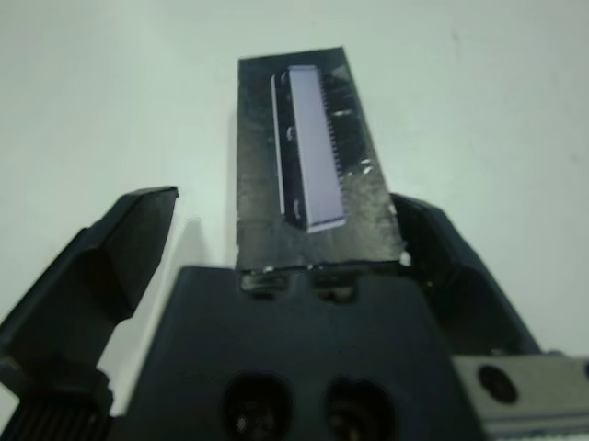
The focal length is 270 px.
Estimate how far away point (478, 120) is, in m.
0.155
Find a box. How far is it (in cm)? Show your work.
Position in the image: (316, 206)
Opposite edges: (237, 164), (376, 154)
Apparent size = √((376 - 237)² + (164 - 154)²) = 139 px
Real size ≈ 5.3 cm
Depth = focal length × real size / apparent size = 270 × 5.3 / 139 = 10.3 cm
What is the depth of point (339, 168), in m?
0.101
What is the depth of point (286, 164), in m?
0.103
